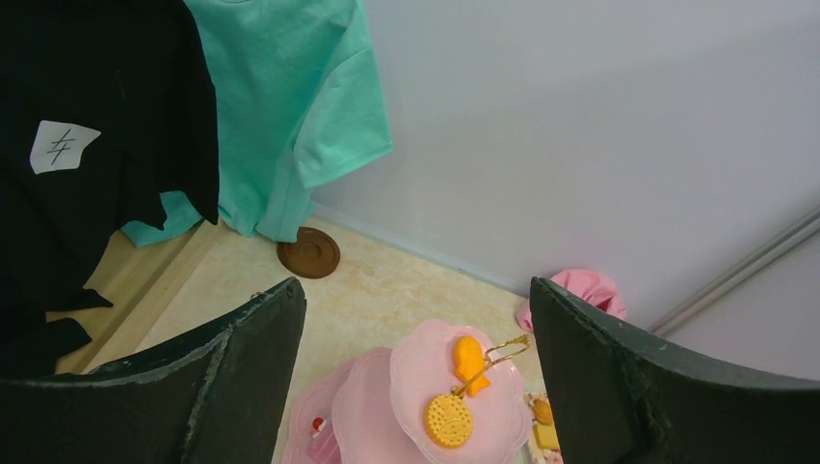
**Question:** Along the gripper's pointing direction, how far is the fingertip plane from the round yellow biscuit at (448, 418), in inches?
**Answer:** 1.4 in from the fingertips.

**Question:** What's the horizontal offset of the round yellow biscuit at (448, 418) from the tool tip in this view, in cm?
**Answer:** 2.9 cm to the right, approximately.

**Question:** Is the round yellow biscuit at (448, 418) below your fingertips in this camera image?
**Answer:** Yes.

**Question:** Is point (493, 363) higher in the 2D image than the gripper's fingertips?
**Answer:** No.

